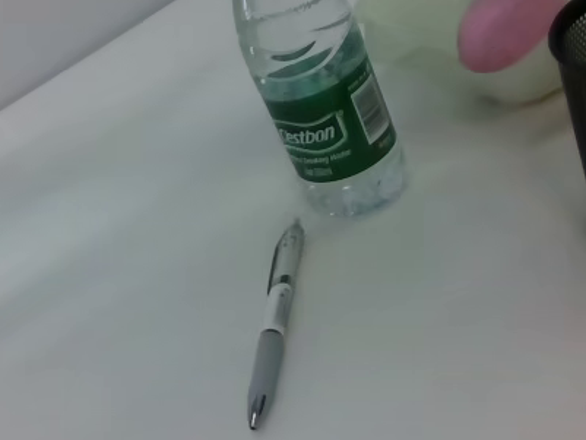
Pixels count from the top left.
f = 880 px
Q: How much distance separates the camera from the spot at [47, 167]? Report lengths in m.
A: 0.708 metres.
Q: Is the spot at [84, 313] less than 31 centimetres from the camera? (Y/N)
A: N.
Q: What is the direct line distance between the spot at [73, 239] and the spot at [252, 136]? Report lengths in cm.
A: 14.1 centimetres.
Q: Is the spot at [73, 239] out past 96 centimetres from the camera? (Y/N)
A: N.
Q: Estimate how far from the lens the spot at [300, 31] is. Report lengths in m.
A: 0.429 metres.
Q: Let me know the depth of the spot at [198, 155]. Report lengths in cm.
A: 62.2 centimetres.
